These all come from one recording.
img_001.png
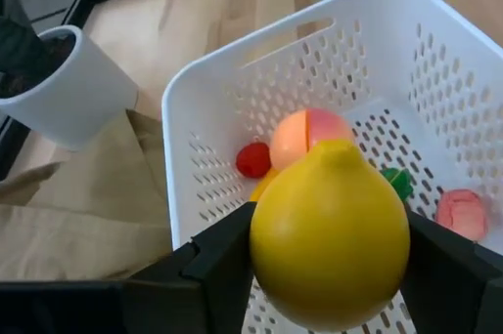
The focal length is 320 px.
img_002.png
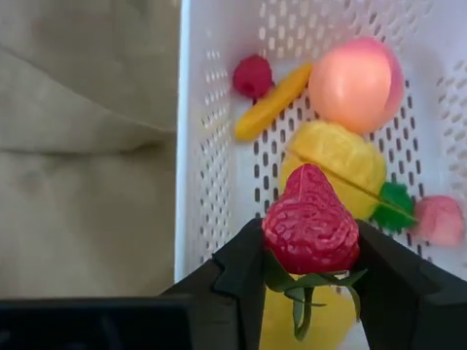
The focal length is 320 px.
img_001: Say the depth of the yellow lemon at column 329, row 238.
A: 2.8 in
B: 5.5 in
A
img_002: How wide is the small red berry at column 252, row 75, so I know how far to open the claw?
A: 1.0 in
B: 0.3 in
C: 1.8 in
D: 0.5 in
A
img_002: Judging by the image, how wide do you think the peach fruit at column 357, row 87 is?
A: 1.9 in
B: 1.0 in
A
